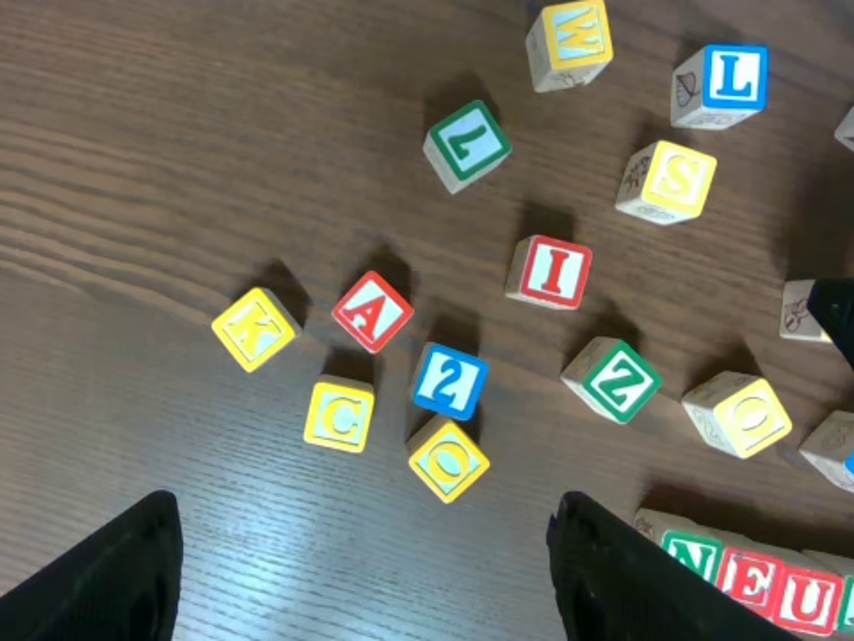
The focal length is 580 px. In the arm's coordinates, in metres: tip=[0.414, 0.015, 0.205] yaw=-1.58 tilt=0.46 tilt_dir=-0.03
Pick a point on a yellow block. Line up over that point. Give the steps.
Yellow block: pixel (340, 415)
Going straight down, the gripper lands at: (355, 394)
Error right in the picture ≈ -0.007 m
Error up in the picture ≈ -0.010 m
Picture right, in the arm's axes = (cos(yaw), sin(yaw)) = (cos(-1.58), sin(-1.58)) = (-0.009, -1.000)
Picture up, in the arm's axes = (-sin(yaw), cos(yaw)) = (1.000, -0.009)
Move = error right × picture right + error up × picture up = -0.007 × (-0.009, -1.000) + (-0.010) × (1.000, -0.009) = (-0.010, 0.007) m
Goal = tip + move = (0.414, 0.015) + (-0.010, 0.007) = (0.404, 0.022) m
Distance to move = √((-0.010)² + 0.007²) = 0.012 m
Lined up before moving (within 0.02 m)? 0.012 < 0.02, so yes
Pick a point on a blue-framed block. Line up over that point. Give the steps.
Blue-framed block: pixel (454, 403)
Going straight down, the gripper lands at: (355, 394)
Error right in the picture ≈ 0.047 m
Error up in the picture ≈ -0.004 m
Picture right, in the arm's axes = (cos(yaw), sin(yaw)) = (cos(-1.58), sin(-1.58)) = (-0.009, -1.000)
Picture up, in the arm's axes = (-sin(yaw), cos(yaw)) = (1.000, -0.009)
Move = error right × picture right + error up × picture up = 0.047 × (-0.009, -1.000) + (-0.004) × (1.000, -0.009) = (-0.004, -0.047) m
Goal = tip + move = (0.414, 0.015) + (-0.004, -0.047) = (0.410, -0.032) m
Distance to move = √((-0.004)² + (-0.047)²) = 0.047 m
Lined up before moving (within 0.02 m)? 0.047 ≥ 0.02, so no
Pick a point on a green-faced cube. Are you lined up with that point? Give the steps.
Green-faced cube: pixel (467, 148)
Going straight down, the gripper lands at: (355, 394)
Error right in the picture ≈ 0.051 m
Error up in the picture ≈ 0.117 m
Picture right, in the arm's axes = (cos(yaw), sin(yaw)) = (cos(-1.58), sin(-1.58)) = (-0.009, -1.000)
Picture up, in the arm's axes = (-sin(yaw), cos(yaw)) = (1.000, -0.009)
Move = error right × picture right + error up × picture up = 0.051 × (-0.009, -1.000) + 0.117 × (1.000, -0.009) = (0.117, -0.052) m
Goal = tip + move = (0.414, 0.015) + (0.117, -0.052) = (0.531, -0.037) m
Distance to move = √(0.117² + (-0.052)²) = 0.128 m
Lined up (within 0.02 m)? 0.128 ≥ 0.02, so no
